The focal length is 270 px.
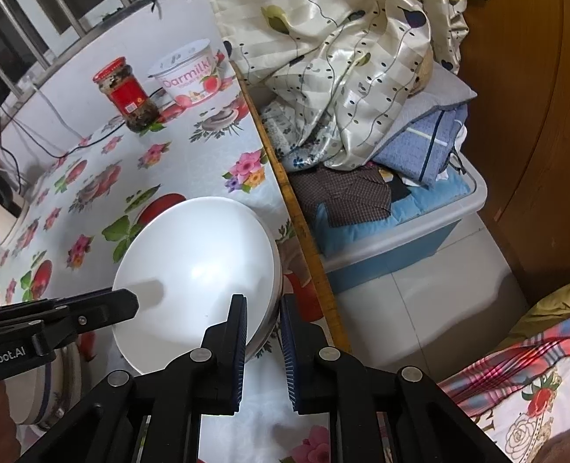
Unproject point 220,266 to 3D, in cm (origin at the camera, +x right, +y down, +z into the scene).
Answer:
(-4.2, 2.3, 17.4)

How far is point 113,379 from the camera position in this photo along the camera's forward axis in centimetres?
5.8

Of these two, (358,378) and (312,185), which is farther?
(312,185)

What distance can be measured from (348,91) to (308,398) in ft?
1.46

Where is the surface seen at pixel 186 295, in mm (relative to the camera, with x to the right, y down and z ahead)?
(-67, 45, 174)

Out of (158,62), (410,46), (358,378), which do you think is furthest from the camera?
(158,62)

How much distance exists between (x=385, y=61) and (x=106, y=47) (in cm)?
62.1

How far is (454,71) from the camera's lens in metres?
0.53

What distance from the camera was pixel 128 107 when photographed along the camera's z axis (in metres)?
0.36

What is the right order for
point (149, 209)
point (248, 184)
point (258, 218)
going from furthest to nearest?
point (149, 209) → point (248, 184) → point (258, 218)

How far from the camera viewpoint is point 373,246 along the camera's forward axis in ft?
1.79

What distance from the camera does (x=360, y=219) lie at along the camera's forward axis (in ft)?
1.78

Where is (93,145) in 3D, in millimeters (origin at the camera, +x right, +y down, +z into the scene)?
(-417, -194, 462)

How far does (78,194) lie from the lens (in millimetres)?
356

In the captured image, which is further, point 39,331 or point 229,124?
point 229,124

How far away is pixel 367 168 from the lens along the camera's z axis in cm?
57.0

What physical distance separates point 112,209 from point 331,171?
426 millimetres

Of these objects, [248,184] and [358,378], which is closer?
[358,378]

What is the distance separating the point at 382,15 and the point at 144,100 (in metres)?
0.43

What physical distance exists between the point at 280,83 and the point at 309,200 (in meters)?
0.25

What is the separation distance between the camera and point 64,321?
95 millimetres

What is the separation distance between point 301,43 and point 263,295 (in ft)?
1.57

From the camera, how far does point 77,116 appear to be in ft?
1.76
